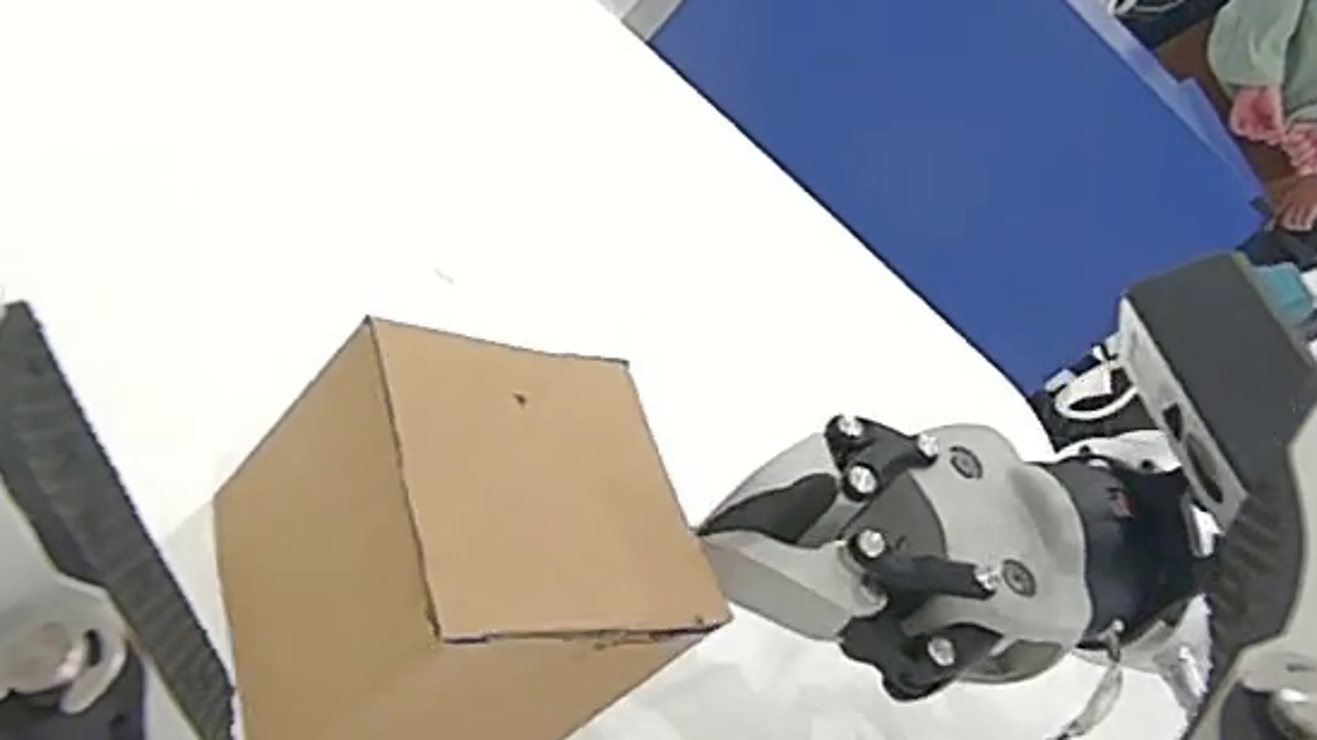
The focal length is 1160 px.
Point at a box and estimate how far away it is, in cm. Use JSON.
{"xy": [453, 556], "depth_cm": 23.6}
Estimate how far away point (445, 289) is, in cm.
41.9
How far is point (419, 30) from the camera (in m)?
0.514
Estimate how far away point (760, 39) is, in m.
1.183
